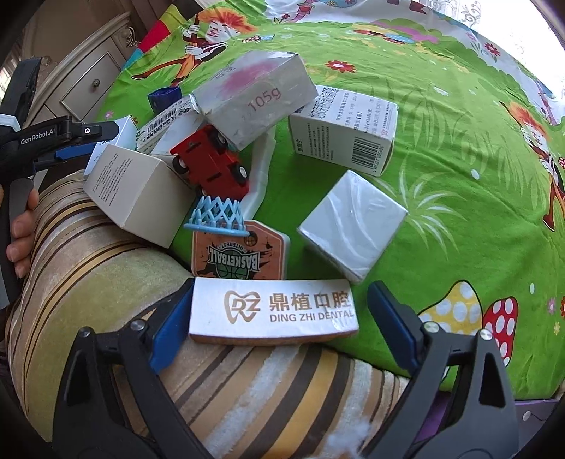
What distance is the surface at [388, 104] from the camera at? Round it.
12 cm

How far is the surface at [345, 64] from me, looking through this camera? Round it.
21 cm

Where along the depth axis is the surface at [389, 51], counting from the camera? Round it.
22 cm

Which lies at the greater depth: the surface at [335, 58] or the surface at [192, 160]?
the surface at [335, 58]

